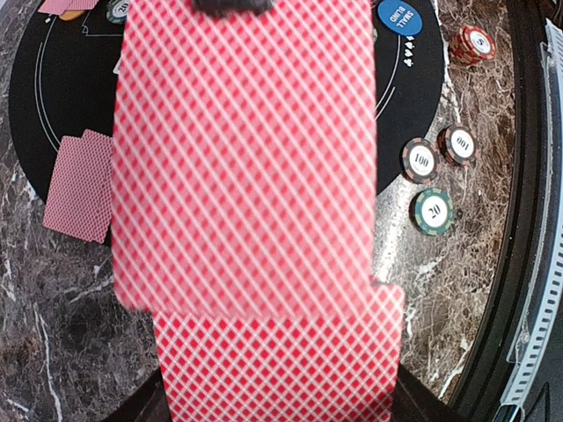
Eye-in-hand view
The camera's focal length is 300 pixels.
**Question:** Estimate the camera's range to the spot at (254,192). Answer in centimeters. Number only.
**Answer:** 6.2

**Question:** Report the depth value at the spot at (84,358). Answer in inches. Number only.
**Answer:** 8.8

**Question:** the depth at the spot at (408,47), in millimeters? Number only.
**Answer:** 243

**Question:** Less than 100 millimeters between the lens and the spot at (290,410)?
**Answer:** Yes.

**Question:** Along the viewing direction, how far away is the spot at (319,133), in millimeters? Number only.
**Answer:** 61

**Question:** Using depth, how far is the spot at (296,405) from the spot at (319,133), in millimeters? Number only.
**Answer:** 67

